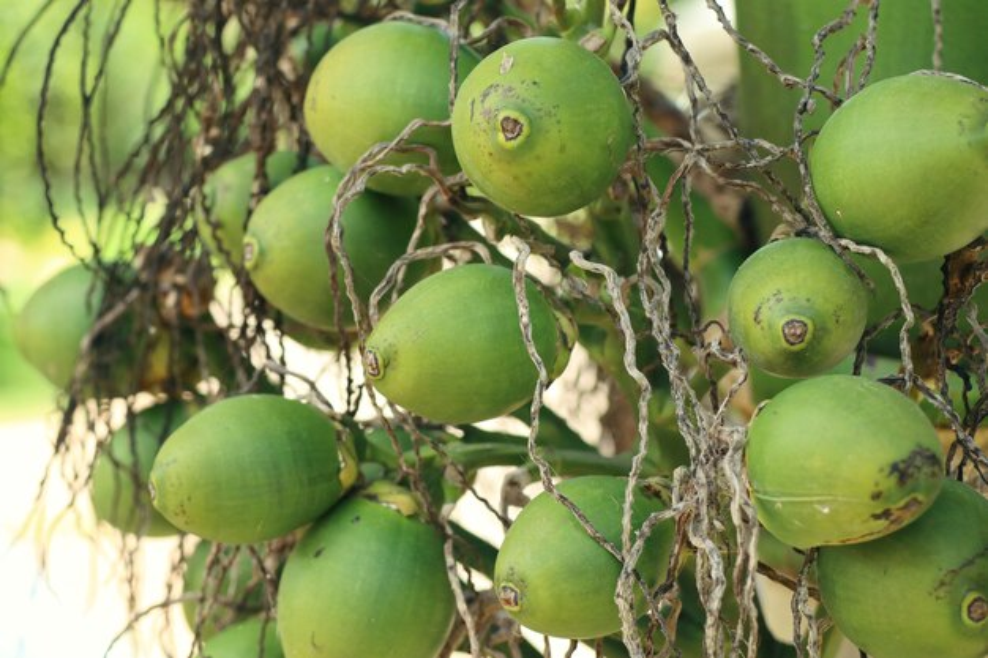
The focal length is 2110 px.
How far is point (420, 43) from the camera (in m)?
0.600
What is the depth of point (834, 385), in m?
0.489
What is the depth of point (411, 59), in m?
0.596
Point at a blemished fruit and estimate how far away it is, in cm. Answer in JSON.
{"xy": [463, 346], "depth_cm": 53.5}
